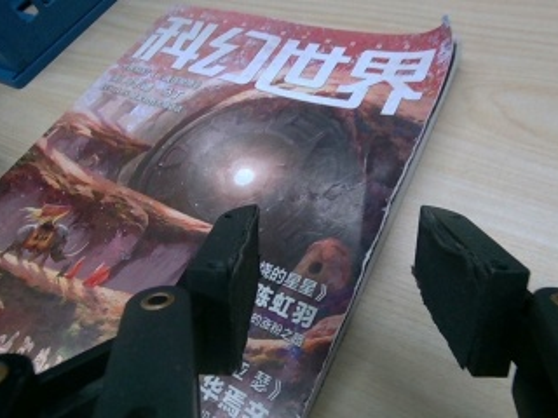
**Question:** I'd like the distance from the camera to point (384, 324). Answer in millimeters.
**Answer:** 131

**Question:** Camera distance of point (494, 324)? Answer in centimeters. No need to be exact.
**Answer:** 7

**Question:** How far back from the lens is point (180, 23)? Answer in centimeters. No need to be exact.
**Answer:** 25

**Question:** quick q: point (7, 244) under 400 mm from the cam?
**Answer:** Yes.

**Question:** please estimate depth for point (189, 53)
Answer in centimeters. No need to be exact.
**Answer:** 23

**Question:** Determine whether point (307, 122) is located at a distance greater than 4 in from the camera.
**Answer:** Yes.

